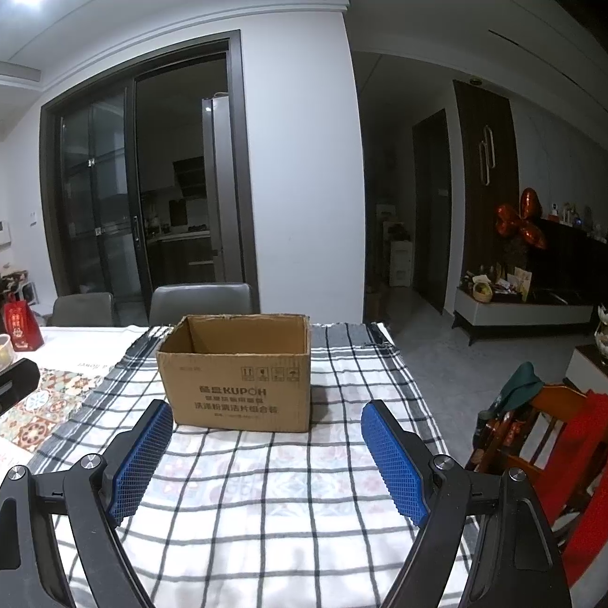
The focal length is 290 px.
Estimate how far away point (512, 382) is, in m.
0.414
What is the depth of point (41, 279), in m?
1.763
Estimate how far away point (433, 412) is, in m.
1.360
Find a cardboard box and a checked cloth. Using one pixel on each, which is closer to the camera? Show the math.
Cardboard box: at (230, 372), depth ≈ 40.9 cm
Checked cloth: at (243, 518), depth ≈ 30.7 cm
Depths: 30.7 < 40.9
Closer: checked cloth
